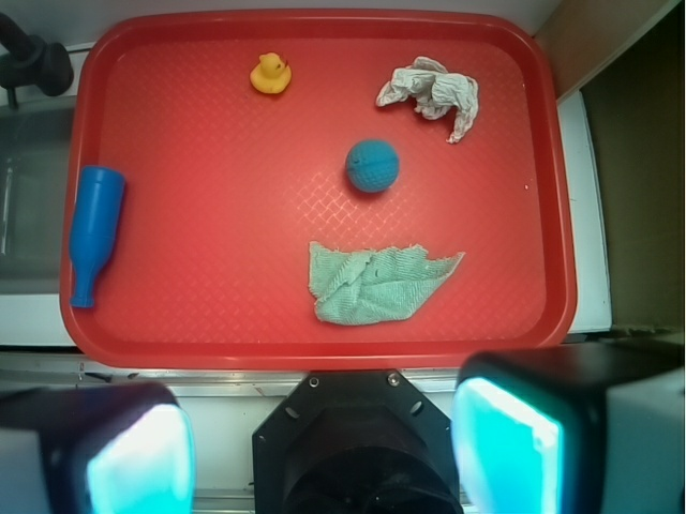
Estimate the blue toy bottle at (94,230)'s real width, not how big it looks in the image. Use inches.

1.3 in

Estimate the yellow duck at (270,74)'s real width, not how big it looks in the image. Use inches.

1.3 in

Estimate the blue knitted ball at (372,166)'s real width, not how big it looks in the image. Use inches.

1.6 in

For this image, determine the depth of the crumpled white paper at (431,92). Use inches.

11.4 in

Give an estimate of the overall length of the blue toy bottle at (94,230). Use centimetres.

11.3 cm

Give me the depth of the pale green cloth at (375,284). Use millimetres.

278 mm

